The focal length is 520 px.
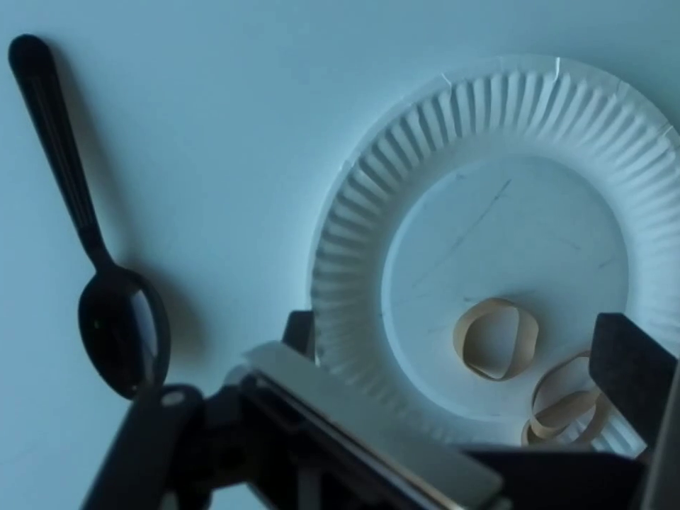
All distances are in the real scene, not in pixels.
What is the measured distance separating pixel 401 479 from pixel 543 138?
0.23m

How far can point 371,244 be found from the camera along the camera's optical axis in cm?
25.2

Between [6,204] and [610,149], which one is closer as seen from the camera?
[6,204]

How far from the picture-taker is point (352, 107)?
0.801 feet

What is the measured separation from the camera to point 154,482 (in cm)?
8.2

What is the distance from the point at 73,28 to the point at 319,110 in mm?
107

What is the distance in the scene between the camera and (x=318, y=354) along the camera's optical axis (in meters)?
0.25

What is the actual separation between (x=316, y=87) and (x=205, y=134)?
5.5 cm

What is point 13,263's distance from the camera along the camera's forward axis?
0.23m

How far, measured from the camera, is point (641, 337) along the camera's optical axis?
138 millimetres

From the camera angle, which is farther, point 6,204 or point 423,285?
point 423,285

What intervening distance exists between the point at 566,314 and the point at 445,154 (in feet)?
0.36

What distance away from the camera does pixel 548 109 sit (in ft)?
0.86

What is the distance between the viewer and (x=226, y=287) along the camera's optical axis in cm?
24.1

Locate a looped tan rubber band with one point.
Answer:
(528, 339)

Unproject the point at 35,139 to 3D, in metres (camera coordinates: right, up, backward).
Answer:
(-0.127, 0.048, -0.222)

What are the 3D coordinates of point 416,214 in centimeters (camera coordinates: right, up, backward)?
(3.8, 2.0, -25.5)
